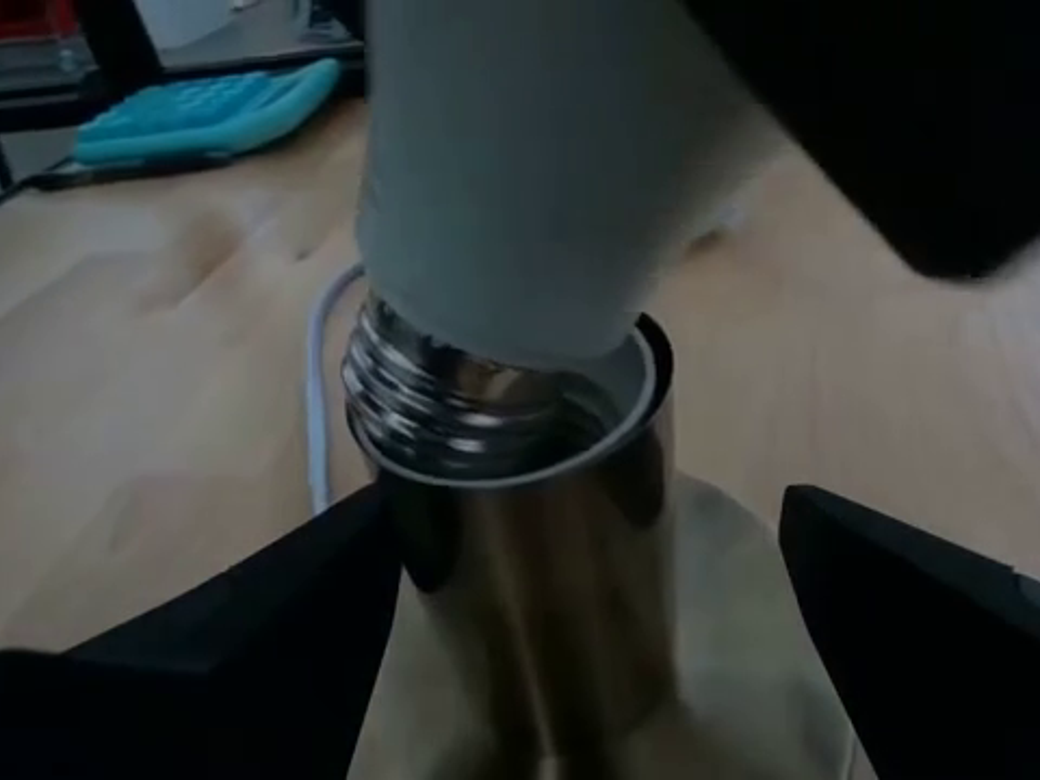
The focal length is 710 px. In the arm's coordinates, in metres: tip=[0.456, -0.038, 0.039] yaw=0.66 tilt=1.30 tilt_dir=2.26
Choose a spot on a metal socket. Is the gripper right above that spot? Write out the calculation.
Metal socket: at (521, 540)
Where the gripper would land: (593, 514)
Error right in the image ≈ -0.010 m
Error up in the image ≈ -0.016 m
Image right, in the arm's axes = (cos(yaw), sin(yaw)) = (cos(0.66), sin(0.66)) = (0.790, 0.613)
Image up, in the arm's axes = (-sin(yaw), cos(yaw)) = (-0.613, 0.790)
Move = error right × image right + error up × image up = -0.010 × (0.790, 0.613) + (-0.016) × (-0.613, 0.790) = (0.002, -0.019) m
Goal = tip + move = (0.456, -0.038) + (0.002, -0.019) = (0.458, -0.057) m
Distance to move = √(0.002² + (-0.019)²) = 0.019 m
Lined up (within 0.02 m)? 0.019 < 0.02, so yes
